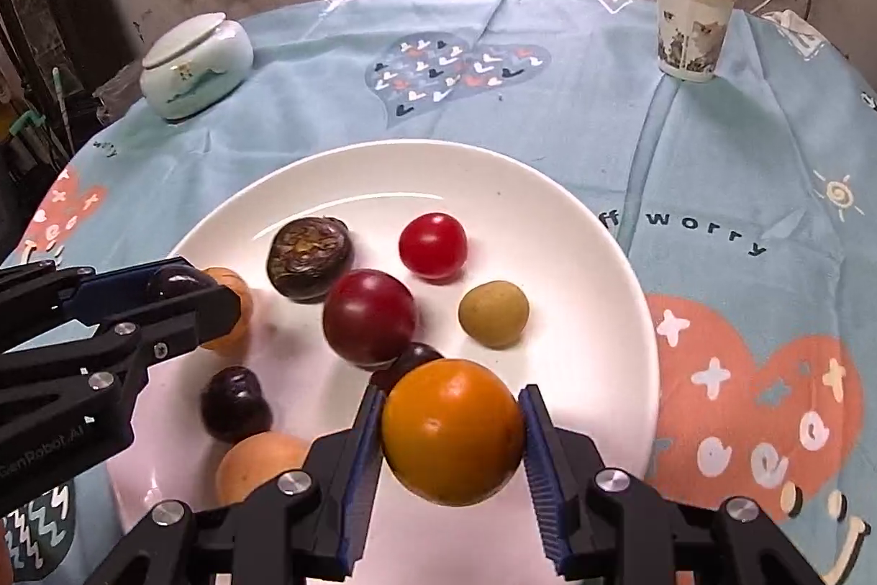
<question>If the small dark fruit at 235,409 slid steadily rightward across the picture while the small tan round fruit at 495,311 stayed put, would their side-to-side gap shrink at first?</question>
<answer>Yes.</answer>
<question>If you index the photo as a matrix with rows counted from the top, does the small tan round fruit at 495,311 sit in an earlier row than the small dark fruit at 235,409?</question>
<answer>Yes.</answer>
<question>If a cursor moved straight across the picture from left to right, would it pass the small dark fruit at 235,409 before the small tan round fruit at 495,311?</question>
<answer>Yes.</answer>
